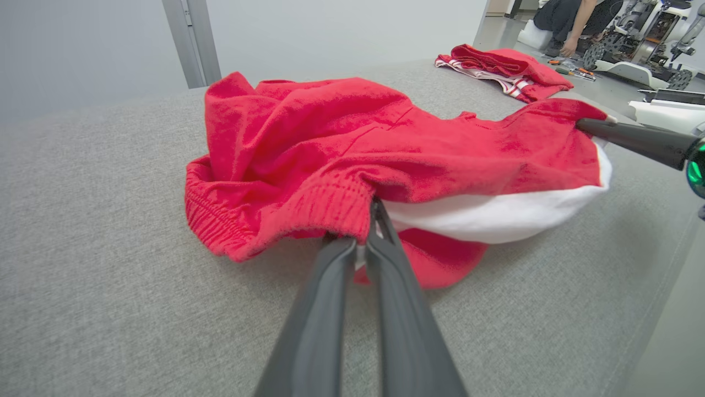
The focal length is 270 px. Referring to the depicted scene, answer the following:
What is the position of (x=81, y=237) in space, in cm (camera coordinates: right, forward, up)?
(-17.0, 15.9, -3.1)

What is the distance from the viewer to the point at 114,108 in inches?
11.35

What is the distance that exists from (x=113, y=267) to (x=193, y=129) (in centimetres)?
14.7

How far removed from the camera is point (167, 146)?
0.760 ft

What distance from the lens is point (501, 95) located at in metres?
0.397

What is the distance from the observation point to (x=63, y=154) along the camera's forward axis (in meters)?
0.215

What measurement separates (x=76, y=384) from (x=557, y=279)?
280 millimetres

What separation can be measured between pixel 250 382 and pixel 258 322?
0.027 meters

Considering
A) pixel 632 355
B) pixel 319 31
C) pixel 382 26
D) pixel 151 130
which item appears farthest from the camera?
pixel 382 26

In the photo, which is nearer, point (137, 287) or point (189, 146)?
point (137, 287)

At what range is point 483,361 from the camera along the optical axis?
0.471 ft

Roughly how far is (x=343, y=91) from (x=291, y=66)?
22.85 inches

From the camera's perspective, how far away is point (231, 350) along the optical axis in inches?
5.04

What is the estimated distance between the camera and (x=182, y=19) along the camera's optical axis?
1.732 feet

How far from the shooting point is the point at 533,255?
0.194 m

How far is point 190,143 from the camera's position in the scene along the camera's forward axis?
23.7cm

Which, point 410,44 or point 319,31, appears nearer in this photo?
point 319,31

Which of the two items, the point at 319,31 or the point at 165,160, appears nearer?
the point at 165,160

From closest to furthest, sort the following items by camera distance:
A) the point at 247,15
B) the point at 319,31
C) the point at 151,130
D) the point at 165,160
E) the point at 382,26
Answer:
the point at 165,160
the point at 151,130
the point at 247,15
the point at 319,31
the point at 382,26

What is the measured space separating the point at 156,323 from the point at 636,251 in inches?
13.81

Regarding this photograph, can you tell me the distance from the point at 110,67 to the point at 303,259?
62.7 cm

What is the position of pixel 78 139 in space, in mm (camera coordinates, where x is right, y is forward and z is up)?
(-251, 232, 44)

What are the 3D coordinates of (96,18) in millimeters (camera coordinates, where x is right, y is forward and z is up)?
(-464, 452, 304)
